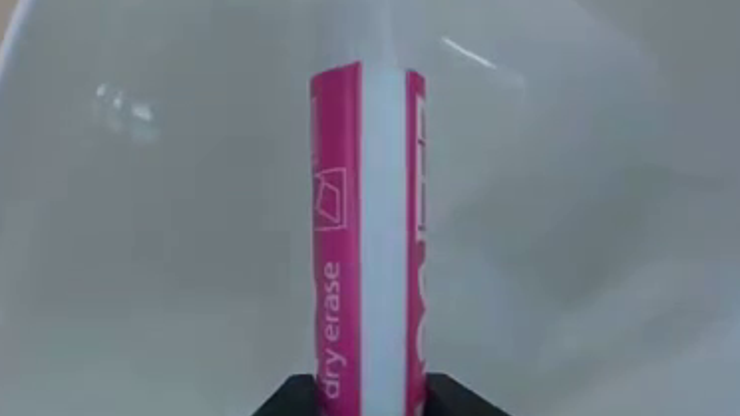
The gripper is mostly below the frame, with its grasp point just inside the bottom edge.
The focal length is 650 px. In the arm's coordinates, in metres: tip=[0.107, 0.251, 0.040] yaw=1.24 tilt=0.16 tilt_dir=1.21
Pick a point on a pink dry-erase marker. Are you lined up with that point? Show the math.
Pink dry-erase marker: pixel (367, 283)
Where the gripper would land: (380, 407)
Offset right in the picture ≈ -0.006 m
Offset up in the picture ≈ 0.027 m
Picture right, in the arm's axes = (cos(yaw), sin(yaw)) = (cos(1.24), sin(1.24)) = (0.325, 0.946)
Picture up, in the arm's axes = (-sin(yaw), cos(yaw)) = (-0.946, 0.325)
Move = offset right × picture right + offset up × picture up = -0.006 × (0.325, 0.946) + 0.027 × (-0.946, 0.325) = (-0.027, 0.003) m
Goal = tip + move = (0.107, 0.251) + (-0.027, 0.003) = (0.080, 0.254) m
Length of the move = √((-0.027)² + 0.003²) = 0.027 m
Lined up (within 0.02 m)? 0.027 ≥ 0.02, so no
